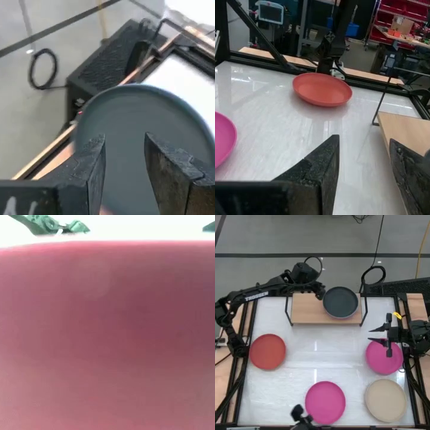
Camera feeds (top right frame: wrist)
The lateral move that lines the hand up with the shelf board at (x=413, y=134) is 169 millimeters to the right.
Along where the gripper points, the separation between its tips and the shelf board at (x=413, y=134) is 341 millimeters.
